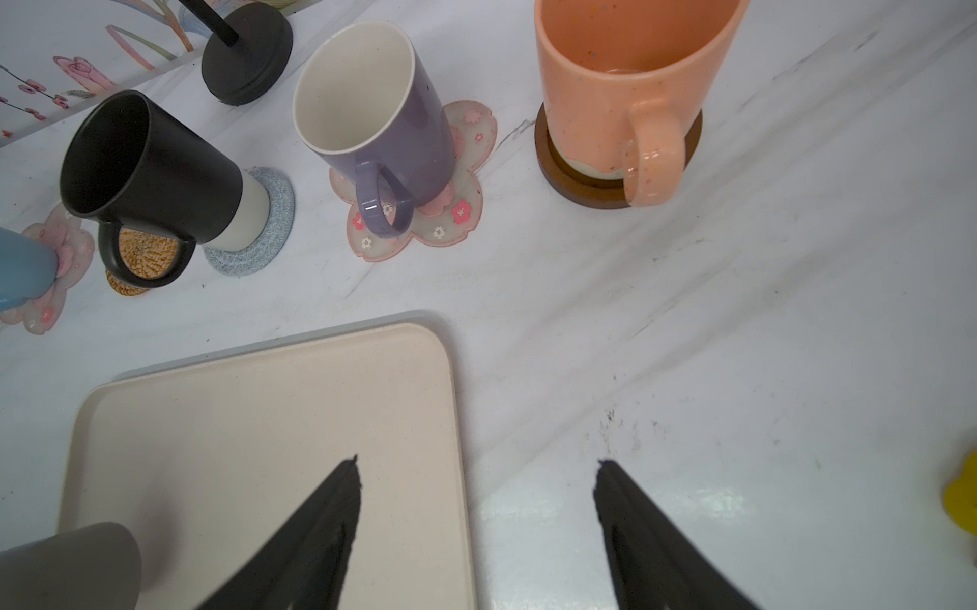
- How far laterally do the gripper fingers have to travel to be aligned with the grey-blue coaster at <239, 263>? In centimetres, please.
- 21.5 cm left.
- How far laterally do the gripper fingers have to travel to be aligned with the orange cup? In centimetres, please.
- 7.3 cm right.
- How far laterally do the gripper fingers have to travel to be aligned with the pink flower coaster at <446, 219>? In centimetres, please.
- 2.0 cm left.
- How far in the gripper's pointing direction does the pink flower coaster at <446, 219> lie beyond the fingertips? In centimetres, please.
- 20.3 cm.
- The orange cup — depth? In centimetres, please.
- 16.9 cm.
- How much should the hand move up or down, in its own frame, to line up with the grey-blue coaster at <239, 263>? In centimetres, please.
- 3.6 cm down.
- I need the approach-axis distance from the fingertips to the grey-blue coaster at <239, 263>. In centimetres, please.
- 23.3 cm.
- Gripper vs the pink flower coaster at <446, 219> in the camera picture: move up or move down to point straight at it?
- Up.
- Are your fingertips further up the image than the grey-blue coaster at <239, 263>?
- No.
